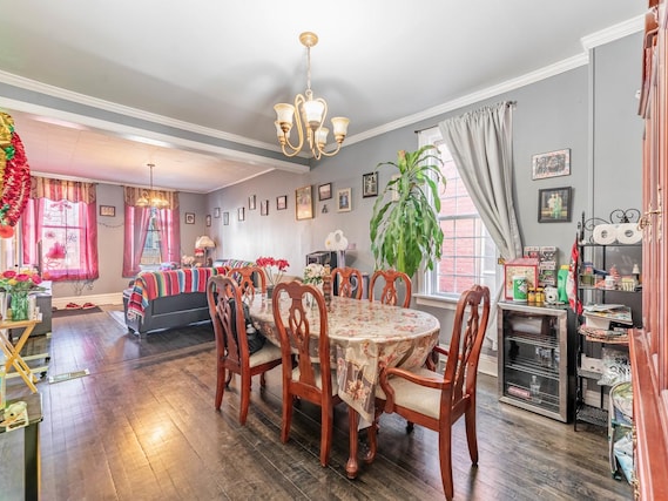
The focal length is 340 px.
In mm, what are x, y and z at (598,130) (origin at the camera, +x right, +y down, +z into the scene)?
(1944, -879, 2389)

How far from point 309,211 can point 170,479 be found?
4049mm

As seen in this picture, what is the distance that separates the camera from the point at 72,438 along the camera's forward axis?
2.24 meters

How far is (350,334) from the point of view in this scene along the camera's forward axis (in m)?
1.84

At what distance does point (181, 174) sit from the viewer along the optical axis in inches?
267

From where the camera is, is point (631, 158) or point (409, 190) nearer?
point (631, 158)

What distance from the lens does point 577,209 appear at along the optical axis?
2594 mm

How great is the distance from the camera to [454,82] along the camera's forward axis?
302cm

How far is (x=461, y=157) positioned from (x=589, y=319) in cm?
180

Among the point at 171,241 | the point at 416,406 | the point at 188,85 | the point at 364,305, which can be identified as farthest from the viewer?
the point at 171,241

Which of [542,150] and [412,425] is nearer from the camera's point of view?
[412,425]

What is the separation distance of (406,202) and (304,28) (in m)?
1.76

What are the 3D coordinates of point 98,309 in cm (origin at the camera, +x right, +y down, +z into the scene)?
(-450, 113, 666)

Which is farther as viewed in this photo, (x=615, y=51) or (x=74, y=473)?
(x=615, y=51)

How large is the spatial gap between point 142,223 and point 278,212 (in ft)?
12.3

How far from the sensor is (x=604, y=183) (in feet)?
7.76

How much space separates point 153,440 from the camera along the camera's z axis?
7.15 feet

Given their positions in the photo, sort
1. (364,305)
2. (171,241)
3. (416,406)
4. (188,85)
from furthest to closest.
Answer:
(171,241)
(188,85)
(364,305)
(416,406)

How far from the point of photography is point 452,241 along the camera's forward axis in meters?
3.55

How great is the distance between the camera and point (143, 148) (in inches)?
198

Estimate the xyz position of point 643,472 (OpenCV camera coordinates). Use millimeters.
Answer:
(609, 436, 634)

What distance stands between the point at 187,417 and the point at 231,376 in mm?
658

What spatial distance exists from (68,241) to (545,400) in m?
8.43
